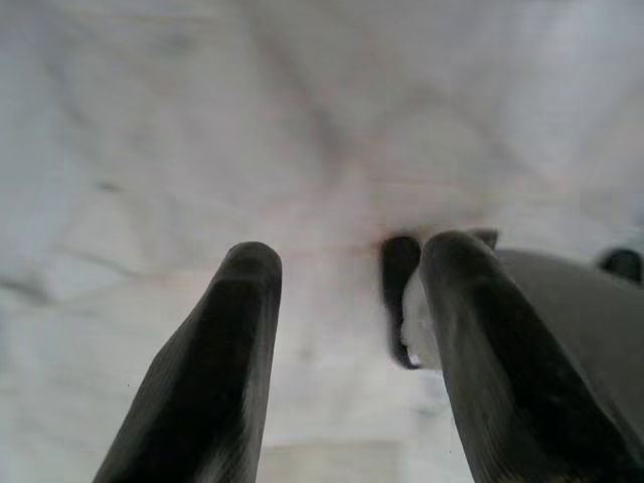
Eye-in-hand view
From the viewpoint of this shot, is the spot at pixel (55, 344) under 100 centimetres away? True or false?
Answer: True
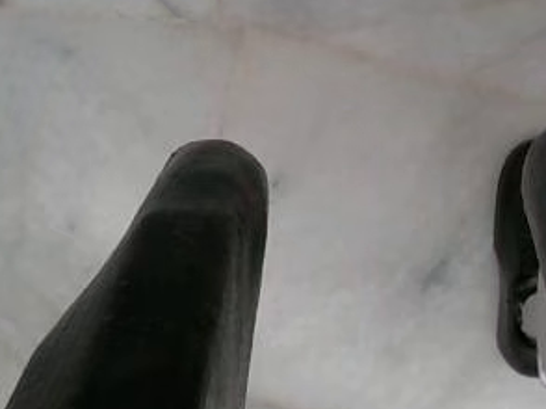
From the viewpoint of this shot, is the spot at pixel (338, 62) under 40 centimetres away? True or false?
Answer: False
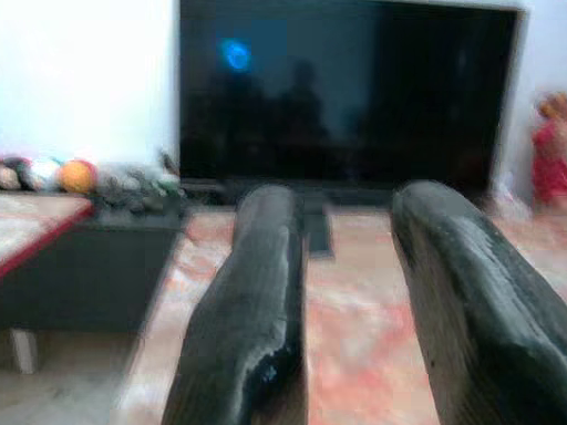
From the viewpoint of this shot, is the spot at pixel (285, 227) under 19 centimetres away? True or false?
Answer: True
